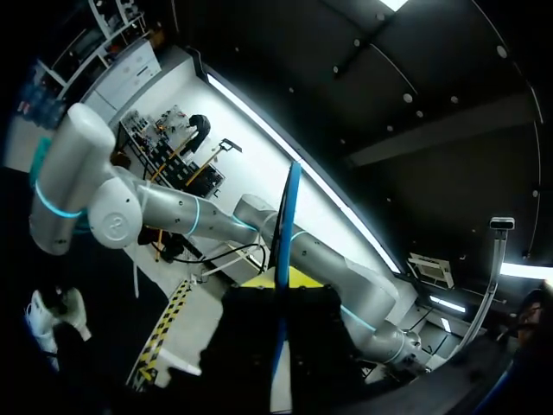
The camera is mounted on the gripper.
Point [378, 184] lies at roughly 3.2 metres from the camera.
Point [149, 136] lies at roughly 2.6 metres from the camera.
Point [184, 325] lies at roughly 1.3 metres from the camera.
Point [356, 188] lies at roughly 3.3 metres from the camera.
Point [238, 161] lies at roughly 3.0 metres from the camera.
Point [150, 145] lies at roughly 2.5 metres from the camera.
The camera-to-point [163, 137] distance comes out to 2.7 metres.
